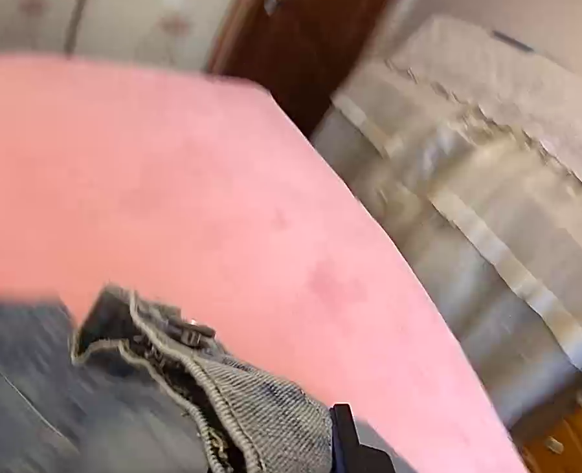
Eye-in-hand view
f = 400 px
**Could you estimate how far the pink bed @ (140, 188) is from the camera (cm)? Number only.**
61.0

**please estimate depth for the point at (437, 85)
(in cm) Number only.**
147.9

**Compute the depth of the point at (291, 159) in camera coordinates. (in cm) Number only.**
95.0

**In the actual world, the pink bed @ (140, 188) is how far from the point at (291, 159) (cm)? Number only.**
42.8

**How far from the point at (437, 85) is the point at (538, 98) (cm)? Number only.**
43.0

